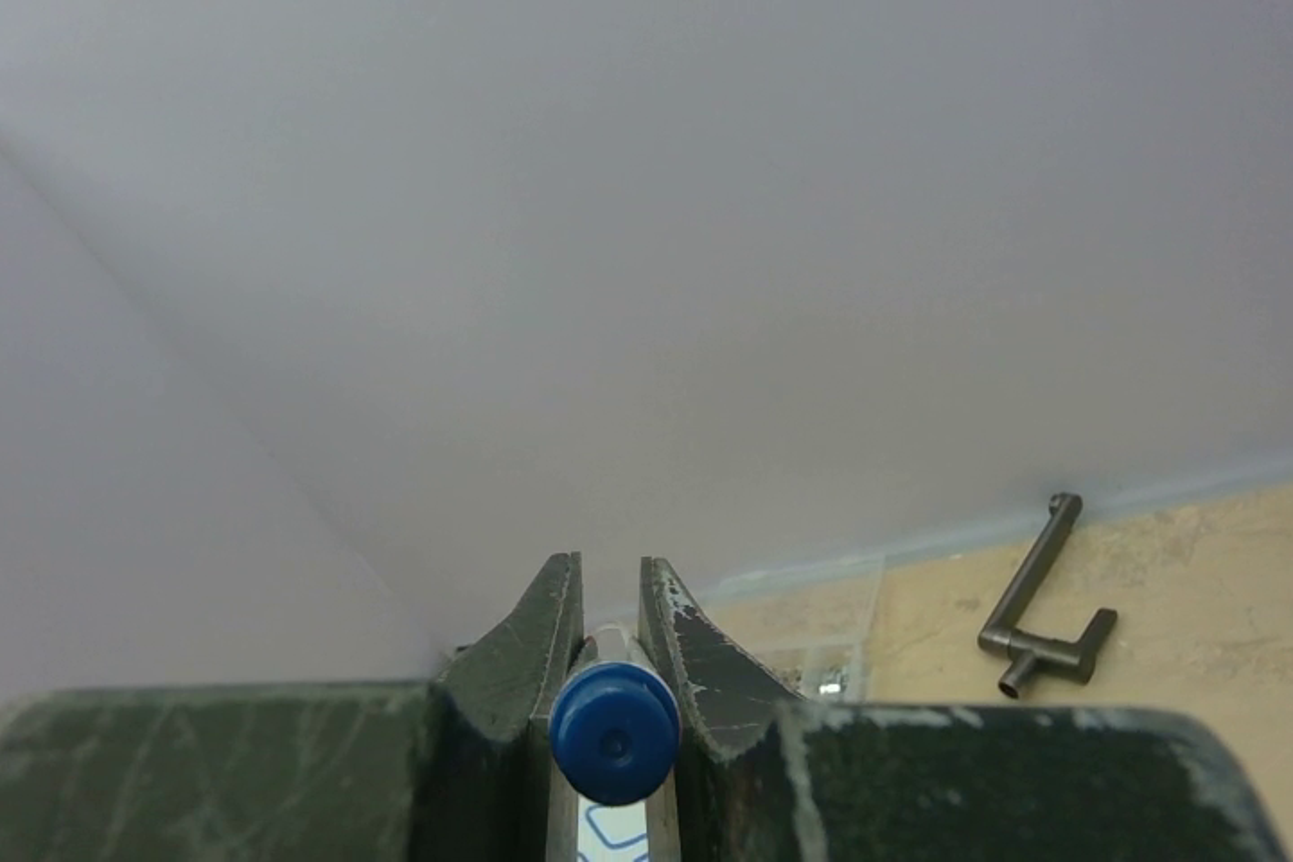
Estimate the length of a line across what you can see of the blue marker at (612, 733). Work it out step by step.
True size: about 1.4 cm
Opposite edges: (580, 792), (650, 666)
Size in the image = sqrt((650 - 580)^2 + (792 - 666)^2) = 144 px
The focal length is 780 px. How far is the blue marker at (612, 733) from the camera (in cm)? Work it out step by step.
Distance = focal length * true size / size in the image = 780 * 1.4 / 144 = 7.6 cm
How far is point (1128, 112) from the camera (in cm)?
56.8
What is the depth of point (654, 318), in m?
0.769
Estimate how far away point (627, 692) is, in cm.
7.8
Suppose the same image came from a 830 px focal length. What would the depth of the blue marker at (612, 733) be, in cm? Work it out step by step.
Distance = focal length * true size / size in the image = 830 * 1.4 / 144 = 8.1 cm
